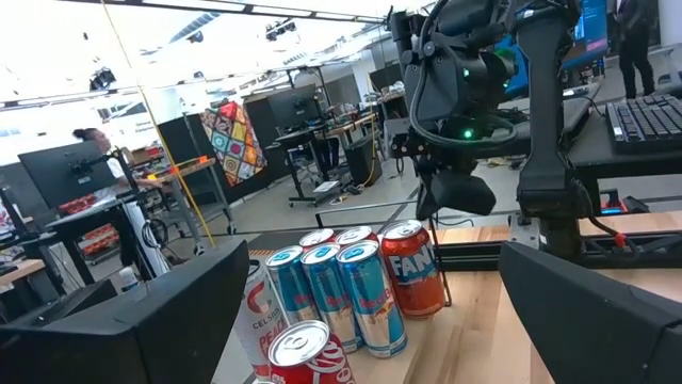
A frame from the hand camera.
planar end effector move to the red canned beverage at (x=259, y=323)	105 mm to the left, 210 mm down
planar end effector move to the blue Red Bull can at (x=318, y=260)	42 mm to the left, 159 mm down
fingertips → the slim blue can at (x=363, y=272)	284 mm
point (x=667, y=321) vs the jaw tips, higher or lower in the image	lower
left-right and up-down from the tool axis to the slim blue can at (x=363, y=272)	11 mm to the right, 157 mm down
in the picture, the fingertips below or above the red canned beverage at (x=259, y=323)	above
